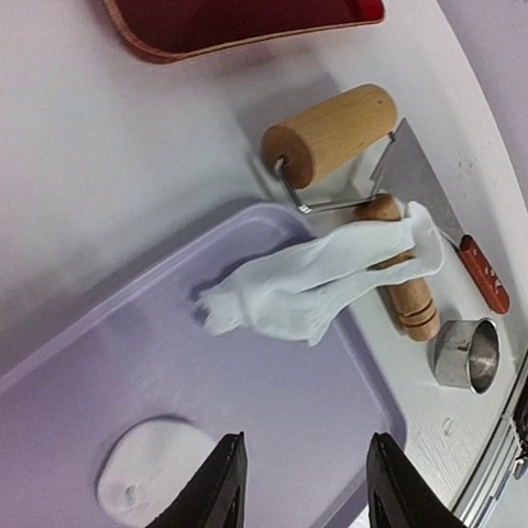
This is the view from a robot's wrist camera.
Prompt: Left or right: which way does the wooden roller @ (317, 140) travel to reach the metal scraper in this shot?
Response: right

Prompt: To reach the metal scraper, does the purple board @ (139, 360) need to go left or right, judging by the image?
Response: right

Prompt: Suppose the round white dumpling wrapper doesn't move. Would the metal scraper have to travel farther from the camera or closer to the camera to reach it?
Response: closer

Prompt: In the picture, is the metal scraper further left or further right than the red tray @ (163, 32)?
Response: right

Prompt: The round white dumpling wrapper is the target. Which way does the metal scraper have to move in the image to reach it, right or left?
Response: left

Prompt: Down or up in the picture: which way must the round white dumpling wrapper go to end up at the purple board @ (139, 360)?
Response: up

Prompt: To get to the red tray @ (163, 32), what vertical direction in the photo does the purple board @ (139, 360) need to move in?
Response: up

